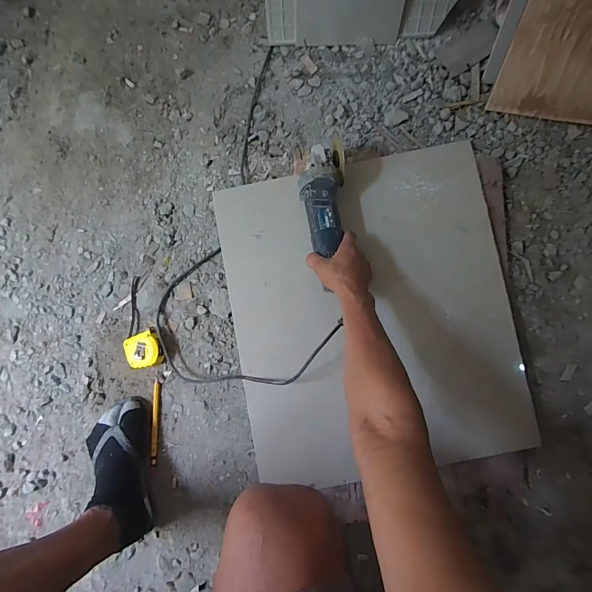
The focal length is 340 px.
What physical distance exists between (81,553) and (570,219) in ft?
3.436

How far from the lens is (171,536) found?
652 millimetres

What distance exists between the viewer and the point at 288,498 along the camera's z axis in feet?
1.185

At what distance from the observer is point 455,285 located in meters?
0.656

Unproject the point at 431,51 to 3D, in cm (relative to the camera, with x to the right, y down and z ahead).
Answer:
(30.8, -55.5, 77.5)

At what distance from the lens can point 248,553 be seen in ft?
1.048

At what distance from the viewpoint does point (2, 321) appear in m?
0.745

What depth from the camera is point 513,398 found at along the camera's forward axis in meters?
0.620

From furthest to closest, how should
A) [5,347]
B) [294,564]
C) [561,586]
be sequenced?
[5,347] → [561,586] → [294,564]

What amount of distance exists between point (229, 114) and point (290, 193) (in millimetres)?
267

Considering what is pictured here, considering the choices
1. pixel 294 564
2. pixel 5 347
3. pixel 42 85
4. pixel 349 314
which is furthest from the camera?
pixel 42 85

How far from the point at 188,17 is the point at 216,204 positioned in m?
0.495

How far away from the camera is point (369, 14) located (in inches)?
29.13

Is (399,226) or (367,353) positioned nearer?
(367,353)

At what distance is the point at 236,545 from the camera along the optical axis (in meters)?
0.331

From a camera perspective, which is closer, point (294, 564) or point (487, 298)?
point (294, 564)

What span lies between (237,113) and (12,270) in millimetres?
606

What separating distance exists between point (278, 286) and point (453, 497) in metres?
0.503

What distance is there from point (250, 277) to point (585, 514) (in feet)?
2.527

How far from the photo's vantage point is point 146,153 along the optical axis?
2.509 feet

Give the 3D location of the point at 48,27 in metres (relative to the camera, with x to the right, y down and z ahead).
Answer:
(-0.604, -0.656, 0.833)

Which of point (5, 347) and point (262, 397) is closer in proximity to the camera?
point (262, 397)

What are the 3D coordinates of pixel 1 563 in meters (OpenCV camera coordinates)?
(-0.351, 0.318, 0.407)
